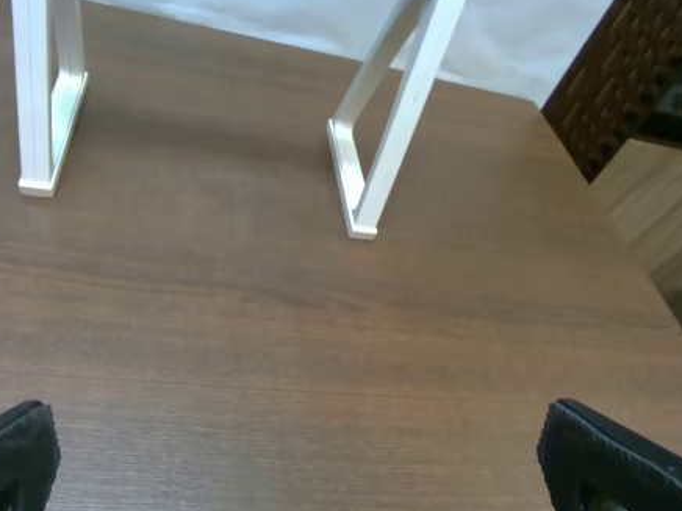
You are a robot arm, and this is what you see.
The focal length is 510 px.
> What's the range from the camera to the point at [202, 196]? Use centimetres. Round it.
45 centimetres
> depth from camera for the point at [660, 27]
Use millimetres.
810 millimetres
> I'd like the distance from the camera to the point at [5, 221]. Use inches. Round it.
14 inches
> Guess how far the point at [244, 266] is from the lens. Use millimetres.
421 millimetres
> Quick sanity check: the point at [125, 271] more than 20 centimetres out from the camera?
Yes
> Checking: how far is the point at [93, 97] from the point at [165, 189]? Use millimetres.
139 millimetres
